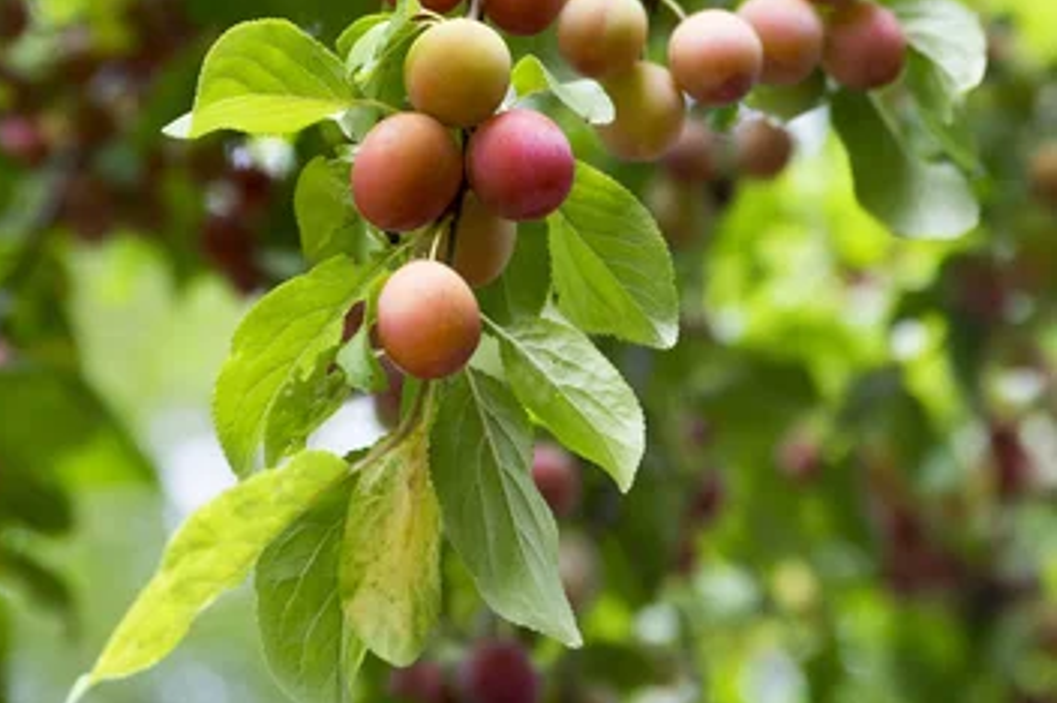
depth of the green leaf at [310, 620] (mm)	681
the ripening plum at [427, 319] width (mm)	24
